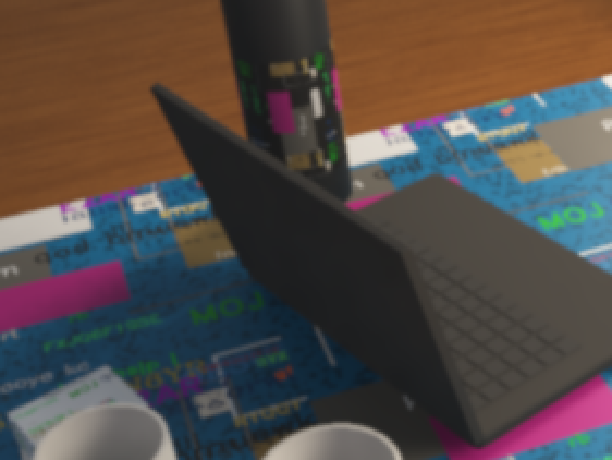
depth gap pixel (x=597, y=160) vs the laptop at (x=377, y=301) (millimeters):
336
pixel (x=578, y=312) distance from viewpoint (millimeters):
1018
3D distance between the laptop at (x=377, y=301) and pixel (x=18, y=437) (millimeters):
292
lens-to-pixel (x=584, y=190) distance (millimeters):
1188
